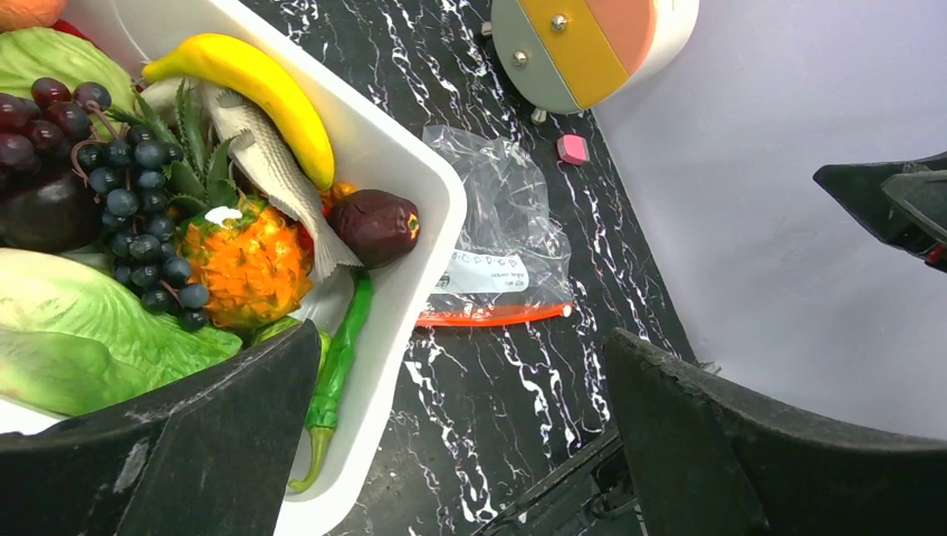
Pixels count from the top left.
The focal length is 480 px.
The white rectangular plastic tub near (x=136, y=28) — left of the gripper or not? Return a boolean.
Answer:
true
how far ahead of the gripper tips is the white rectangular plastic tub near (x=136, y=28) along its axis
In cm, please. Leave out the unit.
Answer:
32.4
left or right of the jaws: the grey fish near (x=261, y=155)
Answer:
left
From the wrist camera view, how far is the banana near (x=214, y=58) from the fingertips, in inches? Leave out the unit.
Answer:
12.3
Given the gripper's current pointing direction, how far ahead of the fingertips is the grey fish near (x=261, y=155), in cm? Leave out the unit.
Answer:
22.7
